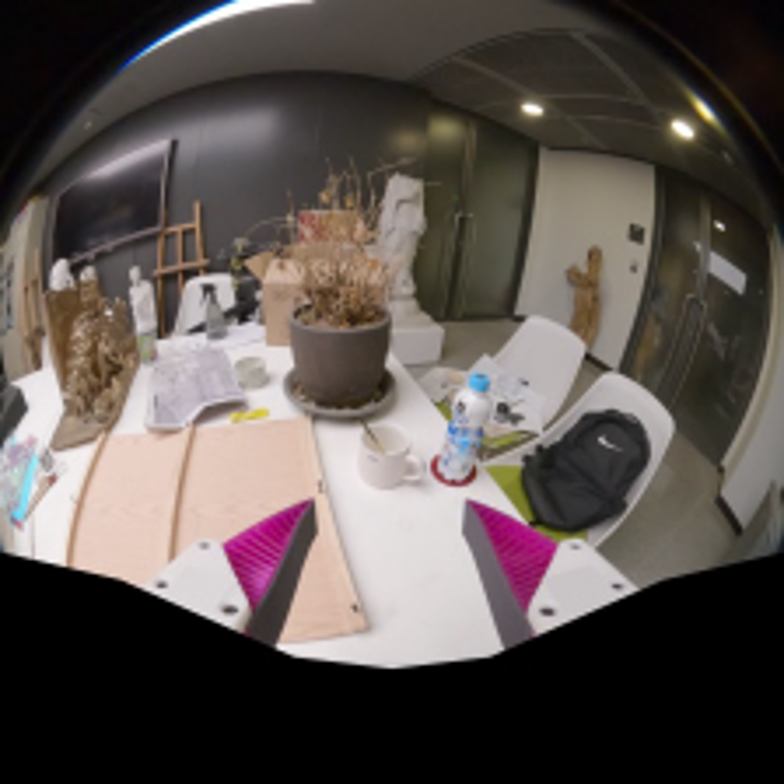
Q1. Say the black backpack located at <582, 481> is blown rightward. Does it drift toward the middle or the edge of the image? Answer in JSON.
A1. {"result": "the edge"}

Q2. When the black backpack located at <582, 481> is dragged toward the photo's centre, which side of it trails, left or right? Answer in JSON.
A2. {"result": "right"}

